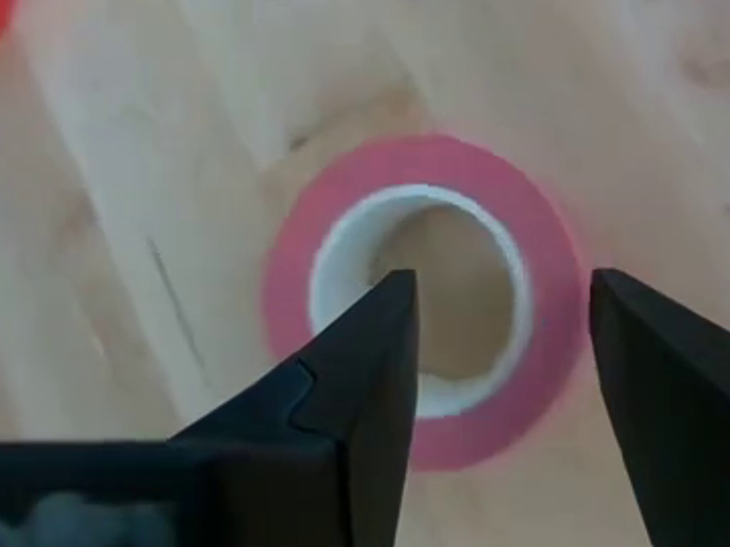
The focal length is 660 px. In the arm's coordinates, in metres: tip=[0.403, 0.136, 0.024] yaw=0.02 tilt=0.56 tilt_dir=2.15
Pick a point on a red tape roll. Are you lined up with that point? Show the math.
Red tape roll: at (536, 377)
Spot straight below the gripper: (530, 303)
Error right in the picture ~ 0.001 m
Error up in the picture ~ -0.013 m
Picture right, in the arm's axes = (cos(yaw), sin(yaw)) = (cos(0.02), sin(0.02)) = (1.000, 0.020)
Picture up, in the arm's axes = (-sin(yaw), cos(yaw)) = (-0.020, 1.000)
Move = error right * picture right + error up * picture up = 0.001 * (1.000, 0.020) + (-0.013) * (-0.020, 1.000) = (0.001, -0.013) m
Goal = tip + move = (0.403, 0.136) + (0.001, -0.013) = (0.404, 0.123) m
Distance to move = sqrt(0.001**2 + (-0.013)**2) = 0.013 m
Lined up (within 0.02 m)? 0.013 < 0.02, so yes
